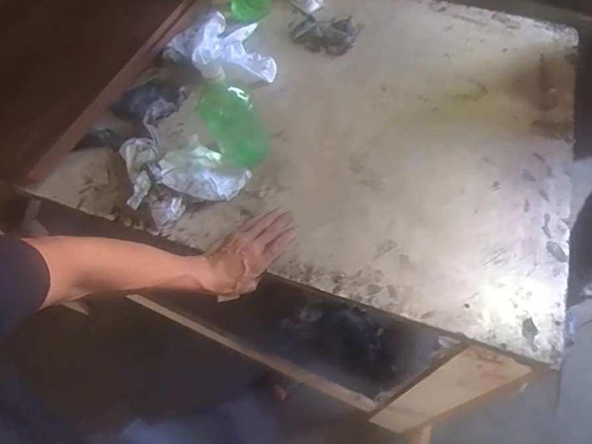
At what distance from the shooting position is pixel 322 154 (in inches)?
31.51

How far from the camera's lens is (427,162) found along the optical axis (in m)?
0.78

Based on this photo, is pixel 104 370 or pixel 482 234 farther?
pixel 104 370

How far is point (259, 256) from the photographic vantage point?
66.3 cm

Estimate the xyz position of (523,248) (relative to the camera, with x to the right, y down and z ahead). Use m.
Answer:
(0.360, 0.043, 0.689)

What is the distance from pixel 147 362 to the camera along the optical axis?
4.644 feet

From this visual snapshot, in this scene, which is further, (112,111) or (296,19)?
(296,19)

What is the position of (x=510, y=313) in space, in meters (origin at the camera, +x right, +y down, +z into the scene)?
(0.312, 0.134, 0.634)

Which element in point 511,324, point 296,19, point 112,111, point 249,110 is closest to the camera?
point 511,324

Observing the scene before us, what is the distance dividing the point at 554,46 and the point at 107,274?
1.00 metres

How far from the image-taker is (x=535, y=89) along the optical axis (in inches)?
34.41

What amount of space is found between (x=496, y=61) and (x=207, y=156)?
0.64 metres

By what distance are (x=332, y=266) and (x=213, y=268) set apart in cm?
18.1

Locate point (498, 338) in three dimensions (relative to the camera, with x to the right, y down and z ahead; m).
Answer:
(0.286, 0.165, 0.617)

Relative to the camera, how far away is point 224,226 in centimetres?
71.2

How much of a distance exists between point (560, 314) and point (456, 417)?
2.699 ft

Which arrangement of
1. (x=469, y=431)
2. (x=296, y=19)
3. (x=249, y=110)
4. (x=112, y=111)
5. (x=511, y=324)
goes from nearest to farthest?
(x=511, y=324)
(x=249, y=110)
(x=112, y=111)
(x=296, y=19)
(x=469, y=431)

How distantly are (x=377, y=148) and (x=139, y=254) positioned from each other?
47.7 cm

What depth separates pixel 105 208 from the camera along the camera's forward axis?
2.426ft

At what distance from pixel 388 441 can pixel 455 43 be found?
1058 millimetres

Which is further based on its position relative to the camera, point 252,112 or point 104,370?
point 104,370

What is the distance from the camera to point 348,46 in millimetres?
965

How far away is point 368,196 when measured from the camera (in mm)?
742
